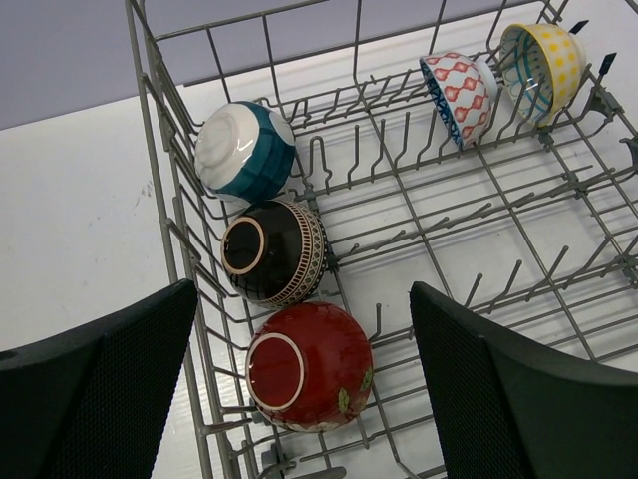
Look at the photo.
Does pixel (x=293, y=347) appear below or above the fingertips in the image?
below
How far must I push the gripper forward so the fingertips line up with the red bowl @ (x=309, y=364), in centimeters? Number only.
3.8
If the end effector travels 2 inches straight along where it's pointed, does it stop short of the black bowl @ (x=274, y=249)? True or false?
true
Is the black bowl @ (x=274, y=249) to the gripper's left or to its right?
left
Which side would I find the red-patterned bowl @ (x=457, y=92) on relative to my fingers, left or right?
right
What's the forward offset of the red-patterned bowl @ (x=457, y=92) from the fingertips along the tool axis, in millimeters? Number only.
295
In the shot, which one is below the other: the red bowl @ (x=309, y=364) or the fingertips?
the red bowl @ (x=309, y=364)
